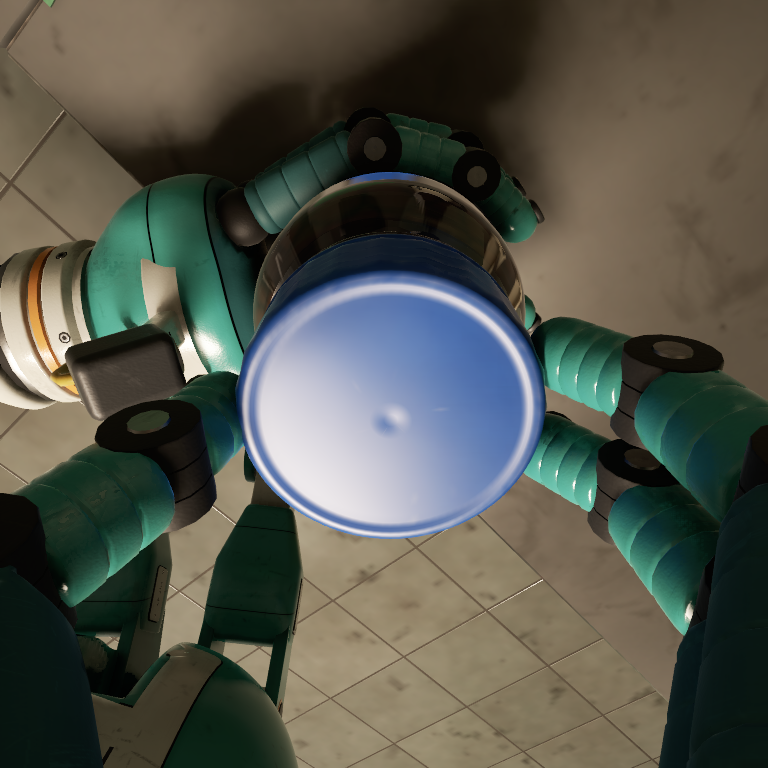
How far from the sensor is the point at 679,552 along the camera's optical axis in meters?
0.09

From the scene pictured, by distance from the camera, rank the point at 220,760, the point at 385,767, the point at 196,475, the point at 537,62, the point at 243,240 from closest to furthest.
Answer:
the point at 196,475 < the point at 243,240 < the point at 537,62 < the point at 220,760 < the point at 385,767

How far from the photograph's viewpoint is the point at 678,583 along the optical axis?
0.291ft

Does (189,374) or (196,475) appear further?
(189,374)

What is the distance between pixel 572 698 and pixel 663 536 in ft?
6.46

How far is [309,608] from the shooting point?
5.240 ft

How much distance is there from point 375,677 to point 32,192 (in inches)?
60.67

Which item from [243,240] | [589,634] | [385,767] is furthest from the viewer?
[385,767]

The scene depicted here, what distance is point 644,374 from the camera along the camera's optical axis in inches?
3.80

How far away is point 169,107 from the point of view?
0.24m

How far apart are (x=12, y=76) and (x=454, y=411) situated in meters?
1.24

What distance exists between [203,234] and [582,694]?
1.95m

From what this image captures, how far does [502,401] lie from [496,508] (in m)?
0.24

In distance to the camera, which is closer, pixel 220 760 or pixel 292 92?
pixel 292 92

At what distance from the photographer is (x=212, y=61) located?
0.24m

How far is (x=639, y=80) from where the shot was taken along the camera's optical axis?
236mm

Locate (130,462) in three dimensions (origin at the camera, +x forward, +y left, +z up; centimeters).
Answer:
(9.4, 4.2, -1.3)

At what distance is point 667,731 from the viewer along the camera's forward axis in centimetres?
7.1

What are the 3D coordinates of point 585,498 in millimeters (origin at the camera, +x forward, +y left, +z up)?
(115, -40, -23)

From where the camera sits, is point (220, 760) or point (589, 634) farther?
point (589, 634)

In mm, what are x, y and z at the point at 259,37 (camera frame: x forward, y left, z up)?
(233, 51, 141)

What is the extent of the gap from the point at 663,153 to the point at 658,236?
3.6 cm

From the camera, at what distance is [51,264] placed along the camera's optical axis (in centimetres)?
19.8
